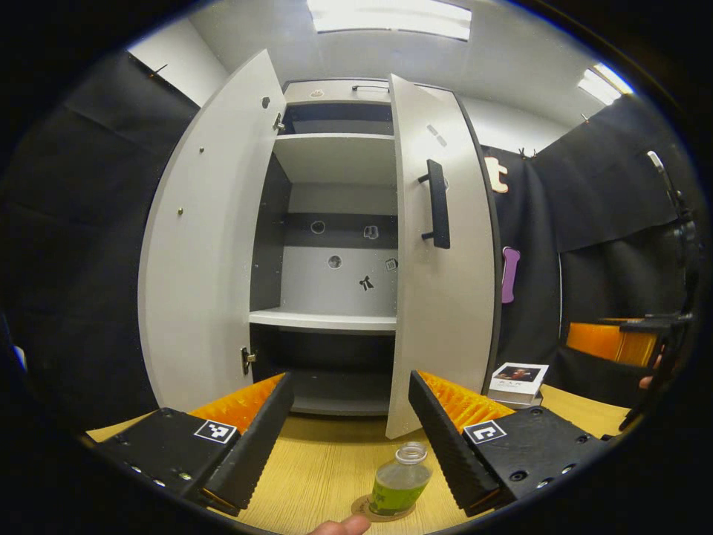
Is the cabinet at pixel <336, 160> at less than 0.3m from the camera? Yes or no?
No.
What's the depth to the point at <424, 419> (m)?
0.102m.
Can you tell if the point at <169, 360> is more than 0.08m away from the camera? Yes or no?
Yes.
